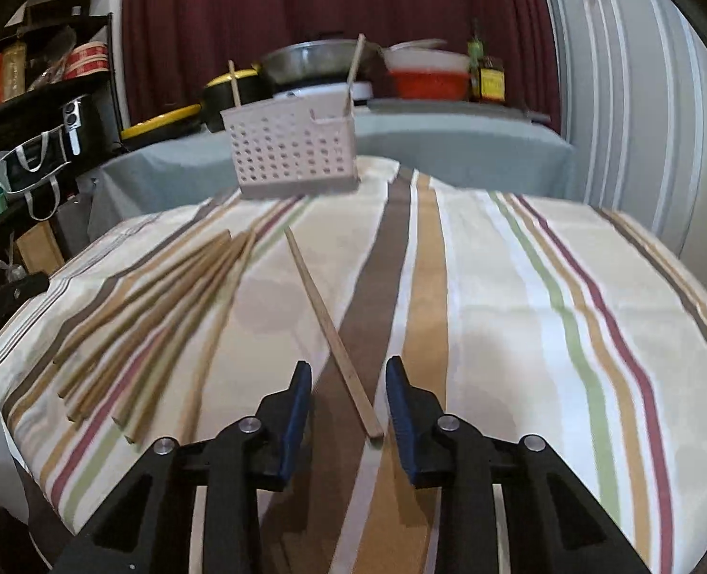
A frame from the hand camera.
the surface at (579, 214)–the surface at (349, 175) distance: 33.0 centimeters
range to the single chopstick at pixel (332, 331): 16.9 centimeters
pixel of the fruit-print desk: no fruit-print desk in view
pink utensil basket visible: yes
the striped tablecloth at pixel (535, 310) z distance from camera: 16.5 centimeters
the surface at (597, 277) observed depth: 18.6 centimeters
